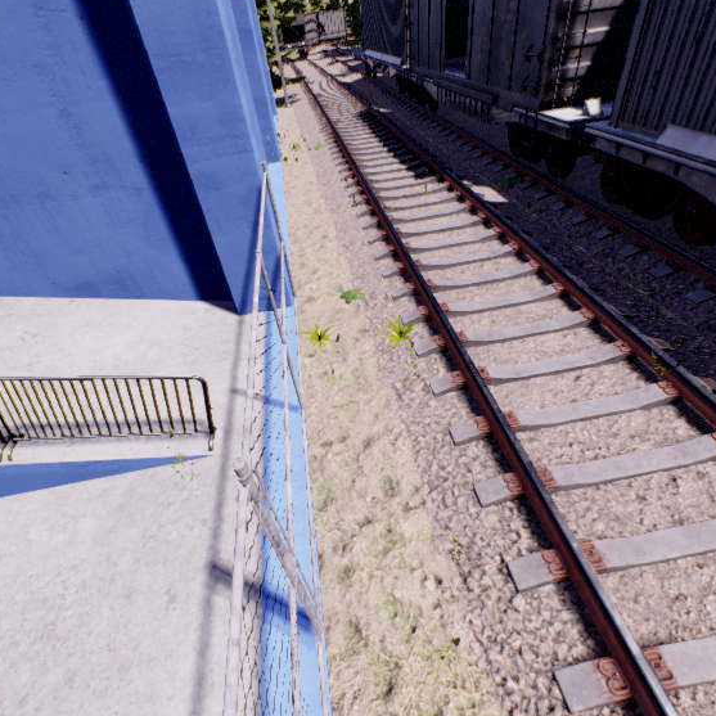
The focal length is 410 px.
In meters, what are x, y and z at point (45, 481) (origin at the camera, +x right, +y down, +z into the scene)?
(-3.47, 1.38, 4.49)

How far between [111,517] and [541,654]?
4.12m

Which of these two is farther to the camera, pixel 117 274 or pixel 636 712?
pixel 117 274

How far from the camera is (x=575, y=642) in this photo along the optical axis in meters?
2.88

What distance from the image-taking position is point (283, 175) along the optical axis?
13666 mm

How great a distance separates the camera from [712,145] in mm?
5814

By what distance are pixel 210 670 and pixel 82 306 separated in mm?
5941

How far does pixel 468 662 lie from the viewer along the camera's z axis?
2.94 m

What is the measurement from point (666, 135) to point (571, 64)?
3560 millimetres

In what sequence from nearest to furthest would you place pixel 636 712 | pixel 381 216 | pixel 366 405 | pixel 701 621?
pixel 636 712
pixel 701 621
pixel 366 405
pixel 381 216

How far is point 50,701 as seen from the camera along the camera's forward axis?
2.97 meters

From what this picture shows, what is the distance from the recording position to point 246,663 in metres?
3.03

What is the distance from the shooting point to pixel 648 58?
22.1 feet

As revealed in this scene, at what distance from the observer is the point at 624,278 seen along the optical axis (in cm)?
672

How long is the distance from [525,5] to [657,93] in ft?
13.9

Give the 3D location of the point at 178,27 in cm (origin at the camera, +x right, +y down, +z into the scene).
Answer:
(-201, -367, 475)

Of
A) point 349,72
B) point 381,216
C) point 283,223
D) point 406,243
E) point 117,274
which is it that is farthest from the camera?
point 349,72

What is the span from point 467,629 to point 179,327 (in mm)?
5703

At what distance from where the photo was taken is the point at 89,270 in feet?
21.9

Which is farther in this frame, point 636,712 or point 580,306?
point 580,306

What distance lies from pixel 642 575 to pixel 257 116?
1553 cm

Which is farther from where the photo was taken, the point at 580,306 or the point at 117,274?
the point at 117,274

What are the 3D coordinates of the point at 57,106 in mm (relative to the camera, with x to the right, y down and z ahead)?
(-3834, -3194, 5376)
